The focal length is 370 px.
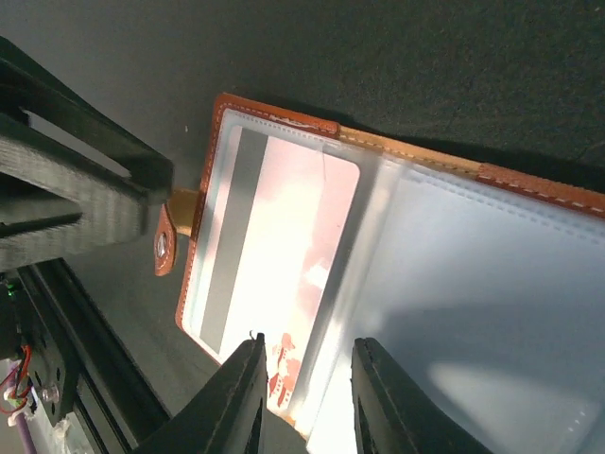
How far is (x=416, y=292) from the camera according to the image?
0.316 ft

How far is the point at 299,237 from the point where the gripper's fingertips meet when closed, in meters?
0.039

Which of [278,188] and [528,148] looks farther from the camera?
[278,188]

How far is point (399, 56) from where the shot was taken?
0.102m

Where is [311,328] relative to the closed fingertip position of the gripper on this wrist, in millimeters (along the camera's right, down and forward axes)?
(1, -1, 25)

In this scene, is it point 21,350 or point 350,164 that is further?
point 21,350

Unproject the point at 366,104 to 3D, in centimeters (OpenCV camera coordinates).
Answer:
(2.0, -3.7, 10.9)

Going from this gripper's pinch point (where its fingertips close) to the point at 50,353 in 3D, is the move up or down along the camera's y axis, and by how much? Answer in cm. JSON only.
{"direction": "down", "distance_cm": 6.1}

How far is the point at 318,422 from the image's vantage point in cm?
12.0

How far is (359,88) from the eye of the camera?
0.110 metres

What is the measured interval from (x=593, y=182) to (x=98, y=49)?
0.251 metres

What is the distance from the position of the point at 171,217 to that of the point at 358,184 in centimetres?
7.7

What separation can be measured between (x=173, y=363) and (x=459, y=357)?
0.147 metres

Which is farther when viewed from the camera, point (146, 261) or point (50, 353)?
point (50, 353)

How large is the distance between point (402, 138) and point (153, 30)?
0.479ft

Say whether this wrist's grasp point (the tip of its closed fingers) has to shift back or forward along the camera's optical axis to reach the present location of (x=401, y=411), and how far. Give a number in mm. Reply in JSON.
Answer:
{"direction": "back", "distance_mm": 36}

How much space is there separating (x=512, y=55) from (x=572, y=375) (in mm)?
71

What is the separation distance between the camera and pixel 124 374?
0.765 ft

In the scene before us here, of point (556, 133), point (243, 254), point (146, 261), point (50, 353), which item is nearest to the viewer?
point (556, 133)

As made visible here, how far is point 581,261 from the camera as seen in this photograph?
7.3cm

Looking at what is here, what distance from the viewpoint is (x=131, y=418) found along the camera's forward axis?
0.220 metres

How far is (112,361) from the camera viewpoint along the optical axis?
242 mm

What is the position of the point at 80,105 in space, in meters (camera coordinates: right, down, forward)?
(-0.073, -0.041, 0.122)

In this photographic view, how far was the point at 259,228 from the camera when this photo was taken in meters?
0.131

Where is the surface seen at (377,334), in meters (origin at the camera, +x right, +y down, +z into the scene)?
(0.022, 0.030, 0.105)

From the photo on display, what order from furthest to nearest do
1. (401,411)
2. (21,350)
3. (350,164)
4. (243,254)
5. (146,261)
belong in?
(21,350)
(146,261)
(243,254)
(350,164)
(401,411)

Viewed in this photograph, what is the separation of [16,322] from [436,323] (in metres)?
0.337
